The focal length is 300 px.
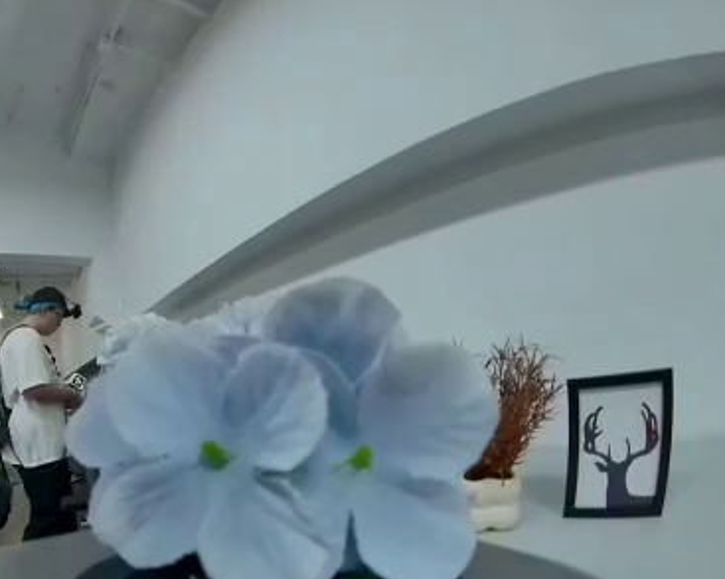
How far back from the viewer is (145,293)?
4.856 ft

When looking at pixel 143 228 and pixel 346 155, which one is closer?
pixel 346 155

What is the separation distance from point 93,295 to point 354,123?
7.364 feet

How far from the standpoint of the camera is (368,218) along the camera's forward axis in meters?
0.944

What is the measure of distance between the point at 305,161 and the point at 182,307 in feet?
3.723

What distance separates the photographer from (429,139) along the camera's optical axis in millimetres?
706

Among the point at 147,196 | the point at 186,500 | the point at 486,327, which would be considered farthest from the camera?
the point at 147,196

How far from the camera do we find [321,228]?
3.316 ft

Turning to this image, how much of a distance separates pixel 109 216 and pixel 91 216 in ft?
0.522

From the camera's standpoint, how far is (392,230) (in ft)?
2.959

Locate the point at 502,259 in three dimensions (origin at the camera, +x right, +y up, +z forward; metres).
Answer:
(0.338, 0.078, 0.740)

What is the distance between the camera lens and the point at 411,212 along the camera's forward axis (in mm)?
877

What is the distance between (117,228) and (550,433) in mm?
2765

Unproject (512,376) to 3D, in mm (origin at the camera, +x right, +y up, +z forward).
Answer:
(219, -114, 415)

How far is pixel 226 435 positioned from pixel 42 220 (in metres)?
2.845

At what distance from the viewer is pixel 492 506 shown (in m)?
0.340

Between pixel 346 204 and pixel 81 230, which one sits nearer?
pixel 346 204

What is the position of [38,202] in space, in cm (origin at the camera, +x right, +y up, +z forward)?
(-240.8, 87.4, 150.7)

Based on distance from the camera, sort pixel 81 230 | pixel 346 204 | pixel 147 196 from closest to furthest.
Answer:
pixel 346 204, pixel 147 196, pixel 81 230

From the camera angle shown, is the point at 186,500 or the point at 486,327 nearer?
the point at 186,500

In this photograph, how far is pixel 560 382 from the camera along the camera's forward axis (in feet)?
2.070

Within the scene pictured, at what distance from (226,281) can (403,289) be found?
0.840 metres

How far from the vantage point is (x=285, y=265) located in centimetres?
110.8
